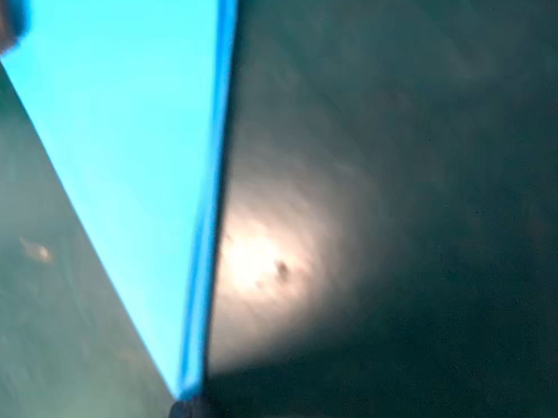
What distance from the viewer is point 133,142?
3.18 inches

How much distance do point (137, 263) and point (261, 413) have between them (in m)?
0.04

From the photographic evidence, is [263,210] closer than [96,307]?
Yes

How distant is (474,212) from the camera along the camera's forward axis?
0.07 m

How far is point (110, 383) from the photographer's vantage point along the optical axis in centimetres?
10.6

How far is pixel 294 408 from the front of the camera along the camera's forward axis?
86 mm

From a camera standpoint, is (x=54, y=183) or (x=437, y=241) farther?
(x=54, y=183)

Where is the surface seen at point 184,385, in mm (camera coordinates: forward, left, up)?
(93, 24, -42)

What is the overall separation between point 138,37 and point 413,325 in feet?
0.24

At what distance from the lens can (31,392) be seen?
12.5 cm

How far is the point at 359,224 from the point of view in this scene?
7.2cm

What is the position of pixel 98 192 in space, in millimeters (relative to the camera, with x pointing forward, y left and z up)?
(87, 45, 4)

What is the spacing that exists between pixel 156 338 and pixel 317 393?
41mm

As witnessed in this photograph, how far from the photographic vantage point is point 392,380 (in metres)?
0.08

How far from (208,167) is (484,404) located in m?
0.06

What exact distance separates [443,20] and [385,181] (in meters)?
0.02

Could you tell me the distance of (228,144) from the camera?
7.6 centimetres

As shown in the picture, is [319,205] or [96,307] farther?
[96,307]

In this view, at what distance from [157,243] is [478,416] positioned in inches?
2.64

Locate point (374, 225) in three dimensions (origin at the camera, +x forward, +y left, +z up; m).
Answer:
(0.071, -0.015, -0.003)

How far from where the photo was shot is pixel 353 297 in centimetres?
7.6
